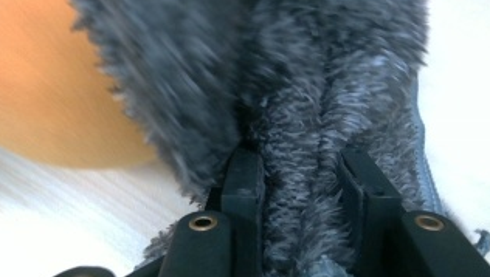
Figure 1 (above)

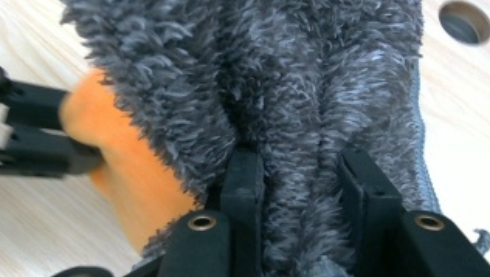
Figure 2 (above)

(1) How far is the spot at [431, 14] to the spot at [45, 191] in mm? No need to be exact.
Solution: around 329 mm
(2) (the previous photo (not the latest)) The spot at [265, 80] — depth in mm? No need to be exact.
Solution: around 96 mm
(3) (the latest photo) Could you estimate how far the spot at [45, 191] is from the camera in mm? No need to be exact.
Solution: around 212 mm
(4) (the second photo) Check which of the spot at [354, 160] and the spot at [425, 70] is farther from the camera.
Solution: the spot at [425, 70]
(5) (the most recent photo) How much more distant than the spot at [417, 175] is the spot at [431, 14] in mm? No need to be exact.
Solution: around 184 mm
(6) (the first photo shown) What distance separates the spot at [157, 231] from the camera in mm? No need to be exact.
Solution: around 154 mm
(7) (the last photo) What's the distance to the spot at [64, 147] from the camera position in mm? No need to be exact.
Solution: around 138 mm
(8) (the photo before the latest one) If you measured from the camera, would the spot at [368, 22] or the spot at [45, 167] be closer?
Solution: the spot at [368, 22]
